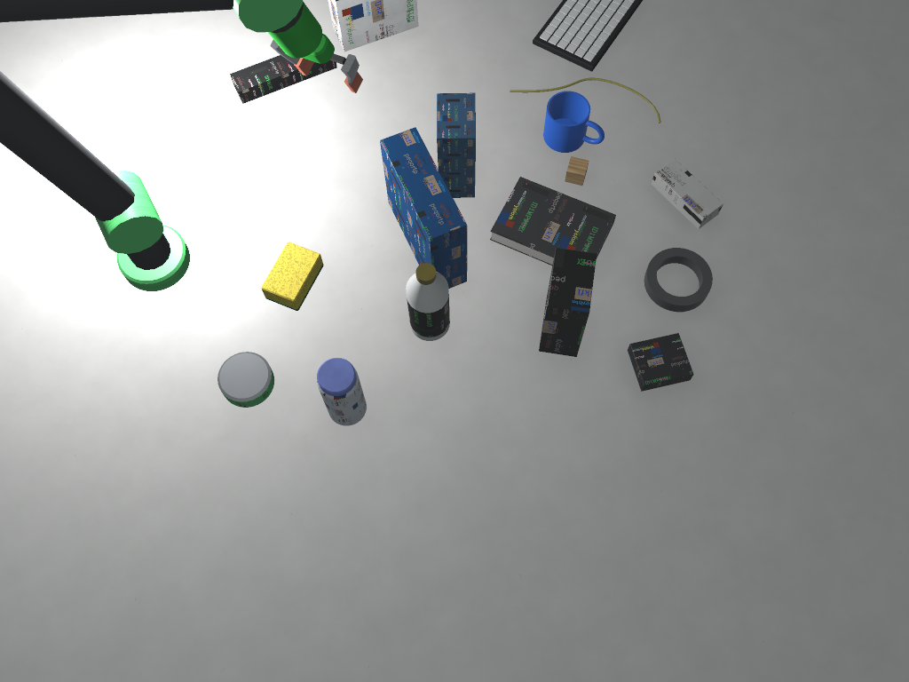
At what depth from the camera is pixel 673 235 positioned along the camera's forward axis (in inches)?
61.59

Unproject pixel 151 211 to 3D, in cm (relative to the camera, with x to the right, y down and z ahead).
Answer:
(-46.2, -19.7, 138.0)

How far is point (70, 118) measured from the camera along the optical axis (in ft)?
5.508

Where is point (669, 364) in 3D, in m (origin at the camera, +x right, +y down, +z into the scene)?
(0.342, 0.037, 1.437)

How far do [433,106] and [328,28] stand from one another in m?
0.279

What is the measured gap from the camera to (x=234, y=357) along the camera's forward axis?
56.78 inches

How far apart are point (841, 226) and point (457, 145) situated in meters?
0.685

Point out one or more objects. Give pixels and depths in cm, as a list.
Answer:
- book (549, 223): 154.4 cm
- box (457, 142): 145.2 cm

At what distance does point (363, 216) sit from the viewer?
1.587m

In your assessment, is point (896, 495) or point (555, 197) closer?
point (896, 495)

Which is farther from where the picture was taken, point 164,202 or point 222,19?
point 222,19

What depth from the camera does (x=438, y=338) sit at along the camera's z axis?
58.56 inches

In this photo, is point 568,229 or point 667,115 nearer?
point 568,229

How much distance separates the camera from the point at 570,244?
1527 mm

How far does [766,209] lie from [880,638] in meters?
0.719

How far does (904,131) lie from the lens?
5.405 ft

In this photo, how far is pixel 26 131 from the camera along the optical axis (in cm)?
114.0

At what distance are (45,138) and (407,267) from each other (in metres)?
0.600
